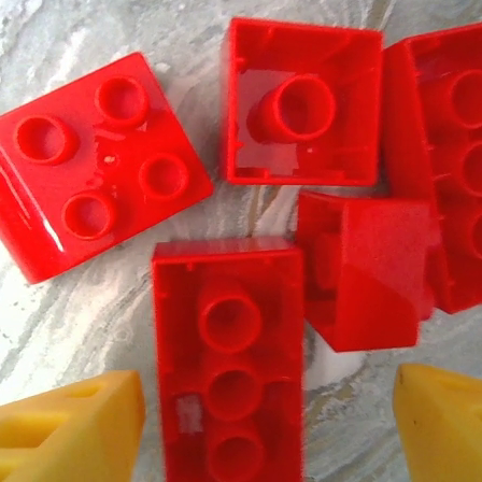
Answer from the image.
> To slide the square red lego at 369,298 away from the studs-up red lego at 94,161, which way should I push it, right or left, from the camera's view?
A: right B: left
A
> If the square red lego at 369,298 slid steadily leftward across the picture while the studs-up red lego at 94,161 stayed put, would their side-to-side gap shrink at first?
A: yes B: no
A
> Rotate this image 180 degrees: would the square red lego at 369,298 then appear lower than the studs-up red lego at 94,161?
A: no B: yes
A
